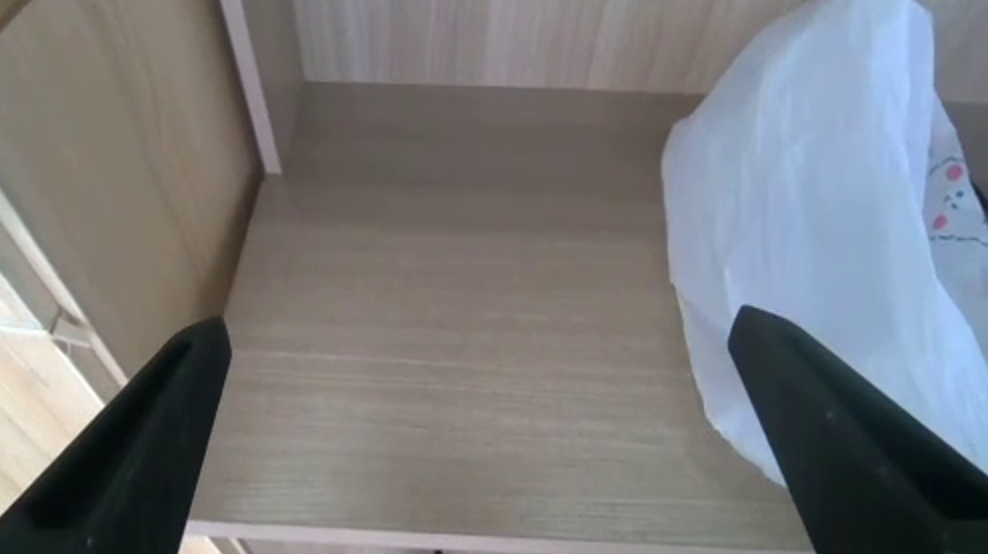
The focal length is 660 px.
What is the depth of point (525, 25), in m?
0.59
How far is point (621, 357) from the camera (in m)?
0.46
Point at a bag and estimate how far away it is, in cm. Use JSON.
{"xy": [837, 251], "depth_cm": 35.2}
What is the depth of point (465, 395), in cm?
44.4
